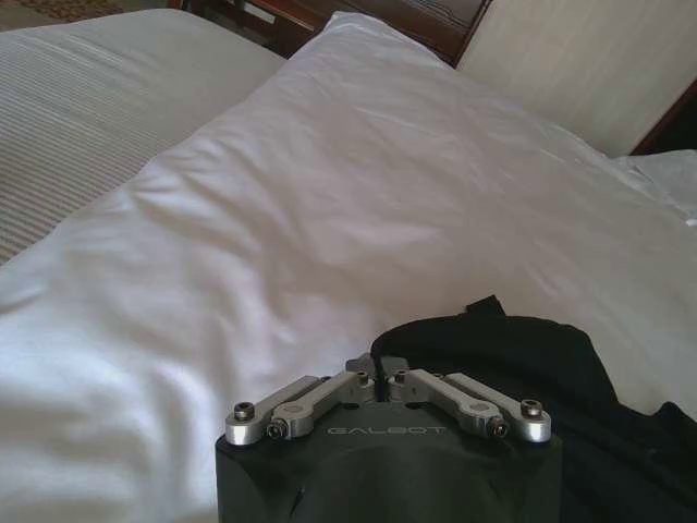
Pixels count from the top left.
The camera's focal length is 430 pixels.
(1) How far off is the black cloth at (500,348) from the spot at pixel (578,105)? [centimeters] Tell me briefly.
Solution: ~336.8cm
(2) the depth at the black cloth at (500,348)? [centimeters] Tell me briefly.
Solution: 25.5cm, roughly.
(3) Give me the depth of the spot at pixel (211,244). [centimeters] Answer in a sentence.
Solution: I'd say 27.3cm.
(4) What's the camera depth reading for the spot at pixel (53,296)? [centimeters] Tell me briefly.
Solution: 20.6cm, roughly.
